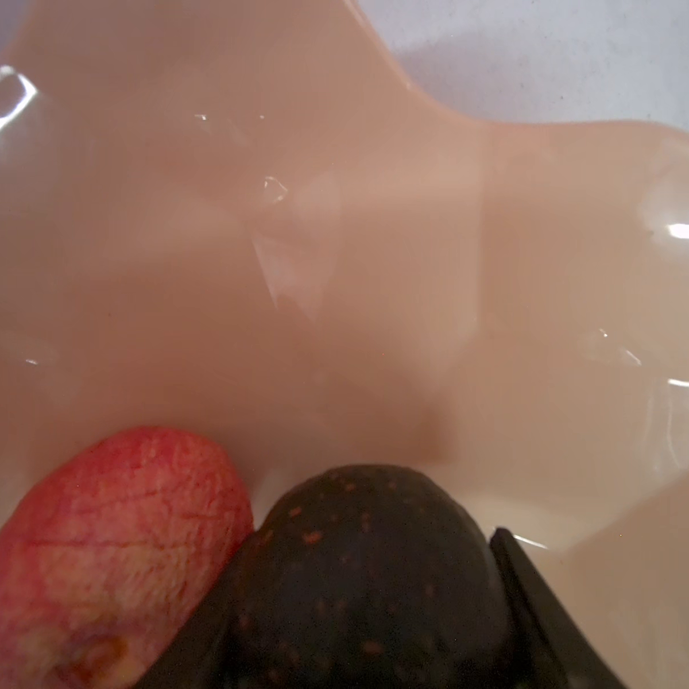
Is the tool tip closer to the red apple near x=119, y=539 or the dark avocado near x=371, y=604?
=> the dark avocado
